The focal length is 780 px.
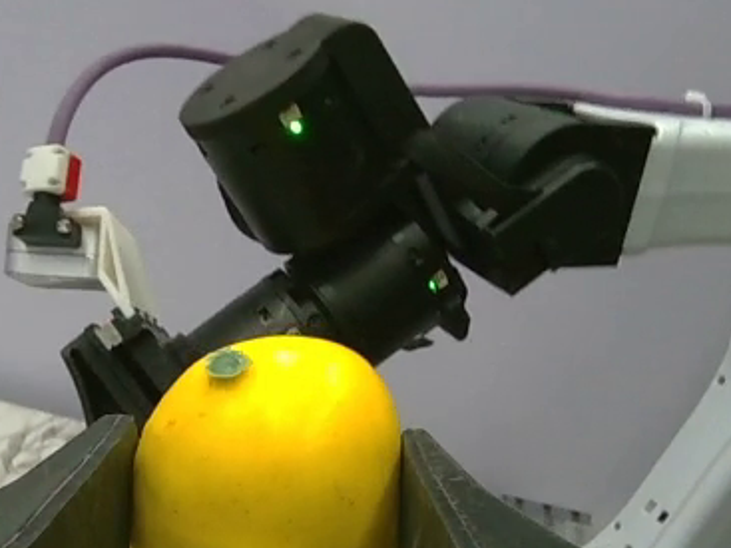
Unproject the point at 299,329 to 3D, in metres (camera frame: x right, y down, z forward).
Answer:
(-0.025, 0.021, 0.289)

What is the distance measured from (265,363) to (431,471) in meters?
0.035

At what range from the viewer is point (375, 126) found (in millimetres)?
282

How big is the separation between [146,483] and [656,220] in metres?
0.270

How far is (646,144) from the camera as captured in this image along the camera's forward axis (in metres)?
0.319

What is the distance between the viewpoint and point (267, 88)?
0.256m

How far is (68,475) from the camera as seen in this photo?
10.7 centimetres

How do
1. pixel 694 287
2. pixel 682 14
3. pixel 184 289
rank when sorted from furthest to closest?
1. pixel 184 289
2. pixel 694 287
3. pixel 682 14

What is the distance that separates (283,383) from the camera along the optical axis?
13.1 cm

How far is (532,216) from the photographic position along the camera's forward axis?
292 millimetres

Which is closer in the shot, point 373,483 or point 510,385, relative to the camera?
point 373,483

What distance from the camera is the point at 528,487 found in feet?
2.711

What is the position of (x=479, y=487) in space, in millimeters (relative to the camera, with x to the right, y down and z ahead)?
(16, 30, 109)

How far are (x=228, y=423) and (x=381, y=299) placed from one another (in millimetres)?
172

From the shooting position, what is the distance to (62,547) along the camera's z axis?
9.5 cm

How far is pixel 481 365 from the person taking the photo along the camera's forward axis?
0.795m

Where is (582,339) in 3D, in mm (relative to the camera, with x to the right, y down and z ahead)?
(209, 65, 773)

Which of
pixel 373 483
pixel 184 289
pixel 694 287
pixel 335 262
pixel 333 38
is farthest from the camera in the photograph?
pixel 184 289

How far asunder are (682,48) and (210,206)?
445 millimetres

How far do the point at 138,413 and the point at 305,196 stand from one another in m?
0.100

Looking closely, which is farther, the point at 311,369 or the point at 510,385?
the point at 510,385

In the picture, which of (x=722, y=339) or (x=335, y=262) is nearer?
(x=335, y=262)

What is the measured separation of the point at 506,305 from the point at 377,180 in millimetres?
511
